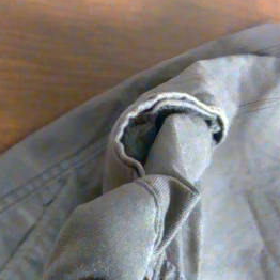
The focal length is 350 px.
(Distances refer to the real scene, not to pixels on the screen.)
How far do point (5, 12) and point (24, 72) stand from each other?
0.141 ft

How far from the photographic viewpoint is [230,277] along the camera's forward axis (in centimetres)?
30.6

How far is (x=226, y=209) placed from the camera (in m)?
0.326

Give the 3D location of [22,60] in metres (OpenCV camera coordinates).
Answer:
(-0.082, -0.055, 0.235)

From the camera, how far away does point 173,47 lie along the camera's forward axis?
1.106ft

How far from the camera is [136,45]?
30.7cm

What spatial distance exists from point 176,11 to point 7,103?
20.4cm

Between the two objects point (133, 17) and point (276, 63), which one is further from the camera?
point (276, 63)

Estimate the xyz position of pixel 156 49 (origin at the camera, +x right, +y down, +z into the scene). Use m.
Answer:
(0.014, -0.083, 0.322)

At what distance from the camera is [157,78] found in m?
0.308

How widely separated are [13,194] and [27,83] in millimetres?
76

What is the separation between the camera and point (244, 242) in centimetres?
32.6

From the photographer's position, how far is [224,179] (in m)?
0.336

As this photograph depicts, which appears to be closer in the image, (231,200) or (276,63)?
(231,200)

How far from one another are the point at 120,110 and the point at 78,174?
63 mm

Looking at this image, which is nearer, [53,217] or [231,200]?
[53,217]

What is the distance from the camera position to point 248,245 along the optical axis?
0.328 meters

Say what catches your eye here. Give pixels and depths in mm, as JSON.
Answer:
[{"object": "grey shorts", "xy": [261, 180], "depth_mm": 361}]
